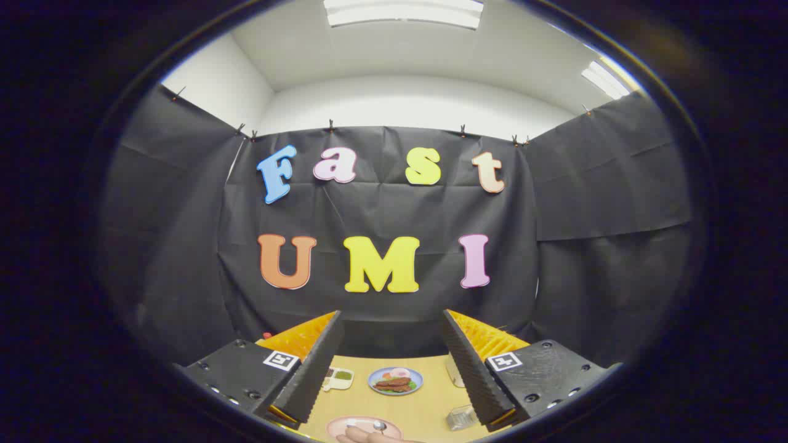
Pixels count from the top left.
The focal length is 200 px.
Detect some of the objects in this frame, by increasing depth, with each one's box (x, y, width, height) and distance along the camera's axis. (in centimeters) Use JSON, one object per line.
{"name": "orange letter U", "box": [258, 234, 58, 56], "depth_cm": 83.3}
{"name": "yellow letter M", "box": [344, 236, 76, 57], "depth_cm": 90.3}
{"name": "blue letter F", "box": [257, 145, 40, 59], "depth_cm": 93.1}

